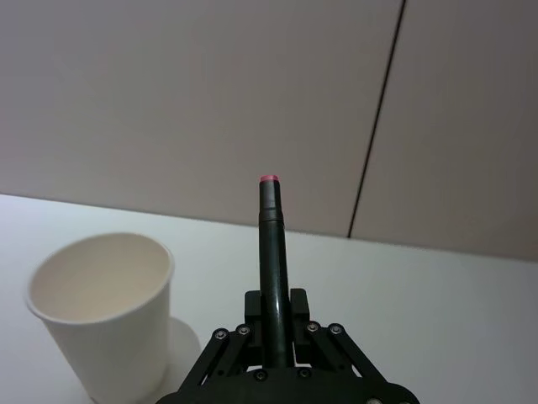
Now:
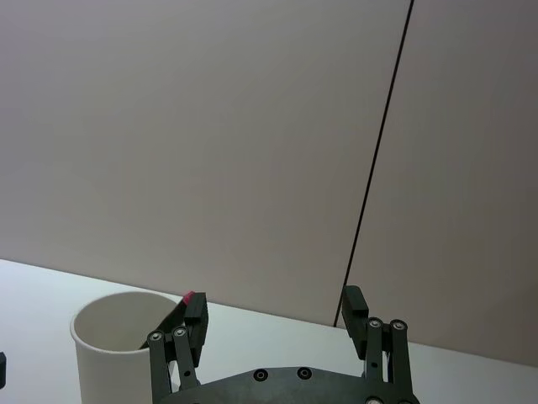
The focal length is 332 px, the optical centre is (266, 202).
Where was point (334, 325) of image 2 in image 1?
[349, 235]
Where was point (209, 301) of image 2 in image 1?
[210, 221]
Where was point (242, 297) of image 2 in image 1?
[245, 214]
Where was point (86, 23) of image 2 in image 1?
out of view
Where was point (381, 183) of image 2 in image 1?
[404, 65]
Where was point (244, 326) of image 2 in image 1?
[248, 245]
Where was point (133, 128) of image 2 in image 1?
[80, 21]
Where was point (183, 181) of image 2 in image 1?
[156, 86]
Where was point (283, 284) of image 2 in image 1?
[289, 198]
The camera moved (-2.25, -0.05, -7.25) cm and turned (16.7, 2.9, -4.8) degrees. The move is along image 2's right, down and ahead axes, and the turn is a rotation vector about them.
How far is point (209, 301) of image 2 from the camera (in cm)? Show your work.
Match in image 1: (210, 221)
Lens distortion: small
With the camera's turn undone = (210, 221) rotated by (-16.7, -2.9, 4.8) degrees = (183, 317)
Disparity in x = 183 - 209 = -26 px
Pixels from centre = 183 - 266 = -83 px
Depth = (focal length * move right - pixels from centre * move ahead) / disparity = (332 * (-2.25) - (-83) * (-7.25)) / (-26) = (-747 - 601.75) / (-26) = -1348.75 / (-26) = 51.9 cm
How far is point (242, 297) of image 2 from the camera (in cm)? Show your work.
Match in image 1: (245, 214)
Lens distortion: small
With the camera's turn undone = (245, 214) rotated by (-16.7, -2.9, 4.8) degrees = (221, 312)
Disparity in x = 221 - 242 = -21 px
Pixels from centre = 221 - 266 = -45 px
Depth = (focal length * move right - pixels from centre * move ahead) / disparity = (332 * (-2.25) - (-45) * (-7.25)) / (-21) = (-747 - 326.25) / (-21) = -1073.25 / (-21) = 51.1 cm
